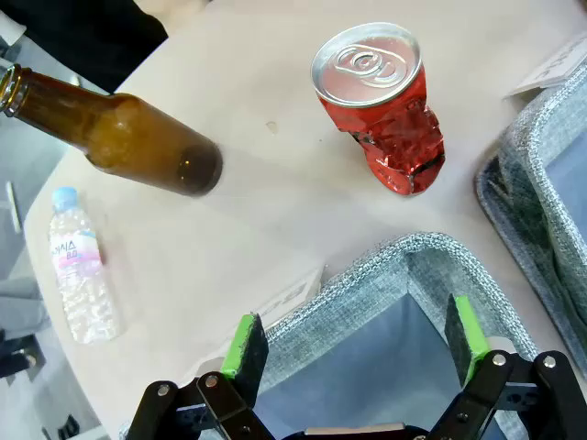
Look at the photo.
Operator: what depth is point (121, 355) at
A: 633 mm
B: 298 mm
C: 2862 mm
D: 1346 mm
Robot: B
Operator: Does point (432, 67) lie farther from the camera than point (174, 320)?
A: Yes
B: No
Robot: B
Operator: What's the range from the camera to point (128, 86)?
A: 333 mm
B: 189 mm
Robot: A
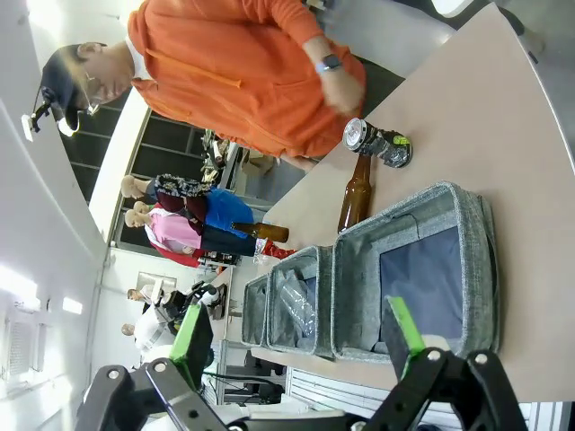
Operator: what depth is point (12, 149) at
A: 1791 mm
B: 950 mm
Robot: A
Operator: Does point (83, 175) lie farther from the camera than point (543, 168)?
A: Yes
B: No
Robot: A
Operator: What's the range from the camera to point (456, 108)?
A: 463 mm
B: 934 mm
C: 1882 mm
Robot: A
